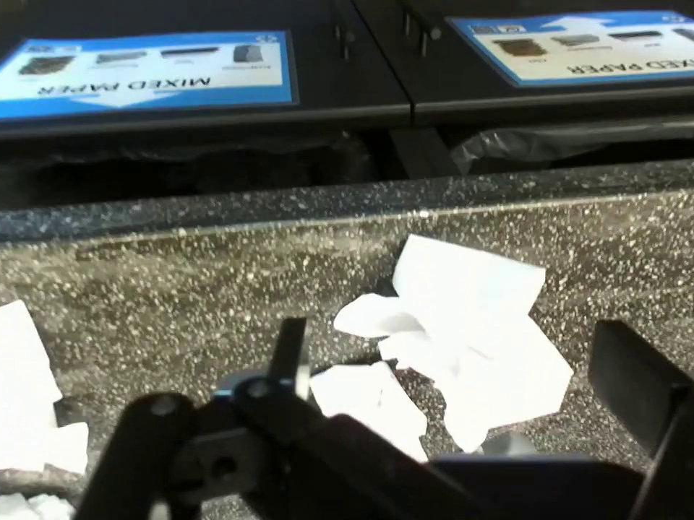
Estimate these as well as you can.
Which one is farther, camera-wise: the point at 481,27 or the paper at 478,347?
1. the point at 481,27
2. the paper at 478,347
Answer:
1.
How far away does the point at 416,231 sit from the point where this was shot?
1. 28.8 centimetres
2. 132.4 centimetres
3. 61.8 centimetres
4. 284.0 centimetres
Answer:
1.
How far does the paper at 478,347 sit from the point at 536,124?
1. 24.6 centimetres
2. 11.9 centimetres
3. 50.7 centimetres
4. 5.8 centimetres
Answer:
1.
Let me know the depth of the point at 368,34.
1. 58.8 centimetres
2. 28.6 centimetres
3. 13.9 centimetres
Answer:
1.
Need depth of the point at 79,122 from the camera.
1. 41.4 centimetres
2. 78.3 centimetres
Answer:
1.
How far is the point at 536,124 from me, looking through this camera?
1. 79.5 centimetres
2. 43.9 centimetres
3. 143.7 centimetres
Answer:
2.
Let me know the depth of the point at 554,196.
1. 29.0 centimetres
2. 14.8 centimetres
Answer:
1.
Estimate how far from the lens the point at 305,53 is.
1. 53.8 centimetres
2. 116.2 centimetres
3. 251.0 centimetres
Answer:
1.
